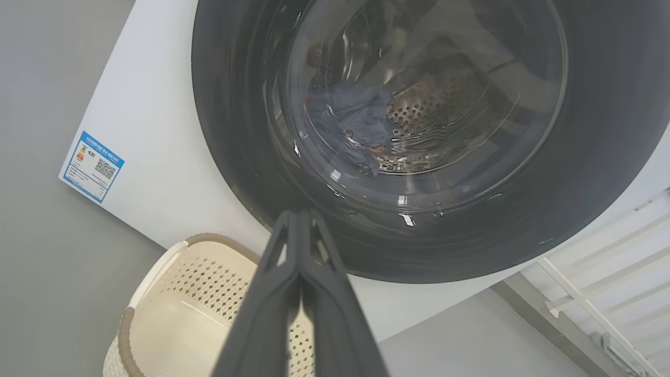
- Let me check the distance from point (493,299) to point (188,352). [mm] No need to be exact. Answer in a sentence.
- The estimated distance from point (188,352) to point (493,299) is 1417 millimeters.
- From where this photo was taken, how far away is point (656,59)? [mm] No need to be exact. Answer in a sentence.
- In this image, the depth of point (656,59) is roughly 314 millimeters.
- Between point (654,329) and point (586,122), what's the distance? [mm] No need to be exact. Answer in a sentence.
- Point (586,122) lies at a distance from point (654,329) of about 2023 millimeters.
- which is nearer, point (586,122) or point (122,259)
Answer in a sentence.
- Comparing how far point (586,122) and point (122,259) are from the camera, the nearer is point (586,122).
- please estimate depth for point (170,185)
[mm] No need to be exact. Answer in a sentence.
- Measured from the camera, point (170,185) is 477 millimeters away.
